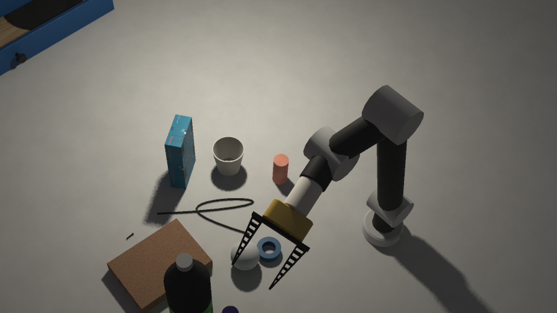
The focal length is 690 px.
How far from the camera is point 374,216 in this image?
1610 mm

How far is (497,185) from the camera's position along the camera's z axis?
1.757 meters

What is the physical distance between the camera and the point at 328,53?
200.1 centimetres

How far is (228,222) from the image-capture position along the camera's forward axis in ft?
5.446

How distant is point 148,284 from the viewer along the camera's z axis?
1524mm

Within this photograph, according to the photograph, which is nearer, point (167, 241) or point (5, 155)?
point (167, 241)

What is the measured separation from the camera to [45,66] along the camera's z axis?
192.4 centimetres

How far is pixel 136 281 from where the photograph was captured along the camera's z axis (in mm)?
1527

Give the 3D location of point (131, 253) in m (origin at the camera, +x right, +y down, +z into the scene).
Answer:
(-0.332, 0.220, 1.566)

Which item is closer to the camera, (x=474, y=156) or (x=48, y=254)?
(x=48, y=254)

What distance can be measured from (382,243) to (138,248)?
56.2 centimetres

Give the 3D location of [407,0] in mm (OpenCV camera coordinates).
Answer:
(399, -481, 2145)

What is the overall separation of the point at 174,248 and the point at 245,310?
21.5 centimetres

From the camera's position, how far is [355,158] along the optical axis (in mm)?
1295

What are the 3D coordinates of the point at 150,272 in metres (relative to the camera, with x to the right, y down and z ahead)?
(-0.284, 0.259, 1.541)

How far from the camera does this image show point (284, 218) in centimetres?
123.8

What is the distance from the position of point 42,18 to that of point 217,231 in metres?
0.871

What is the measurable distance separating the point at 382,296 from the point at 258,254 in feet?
0.967

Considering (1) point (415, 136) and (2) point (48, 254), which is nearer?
(2) point (48, 254)

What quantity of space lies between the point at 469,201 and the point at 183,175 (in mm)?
708

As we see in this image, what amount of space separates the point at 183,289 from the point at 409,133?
0.499 metres
